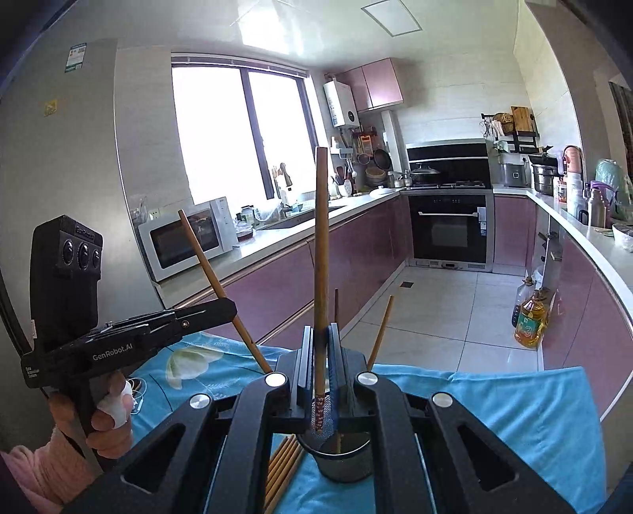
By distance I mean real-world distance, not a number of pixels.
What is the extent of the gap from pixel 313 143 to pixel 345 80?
980 millimetres

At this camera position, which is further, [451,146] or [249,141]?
[451,146]

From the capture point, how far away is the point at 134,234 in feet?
1.730

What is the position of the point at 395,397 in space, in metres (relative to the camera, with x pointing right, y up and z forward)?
(0.025, -0.040, 0.068)

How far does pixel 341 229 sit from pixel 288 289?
1.800 ft

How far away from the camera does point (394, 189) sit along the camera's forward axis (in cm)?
222.4

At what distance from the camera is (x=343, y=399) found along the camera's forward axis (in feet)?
0.241

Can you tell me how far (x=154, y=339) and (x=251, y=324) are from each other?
0.912 metres

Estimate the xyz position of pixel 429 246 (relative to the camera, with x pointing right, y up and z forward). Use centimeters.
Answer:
(110.5, 26.8, 222.9)

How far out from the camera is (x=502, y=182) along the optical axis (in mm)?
1693

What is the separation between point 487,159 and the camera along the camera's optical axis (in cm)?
179.5

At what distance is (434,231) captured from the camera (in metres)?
2.127

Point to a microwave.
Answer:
(185,241)

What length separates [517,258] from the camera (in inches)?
65.38

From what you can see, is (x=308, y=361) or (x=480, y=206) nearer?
(x=308, y=361)

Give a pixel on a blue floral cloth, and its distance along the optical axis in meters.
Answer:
[494,414], 0.229 meters

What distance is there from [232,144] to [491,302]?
2305mm

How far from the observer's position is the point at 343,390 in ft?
0.251

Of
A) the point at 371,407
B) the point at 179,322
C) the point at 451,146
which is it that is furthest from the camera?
the point at 451,146
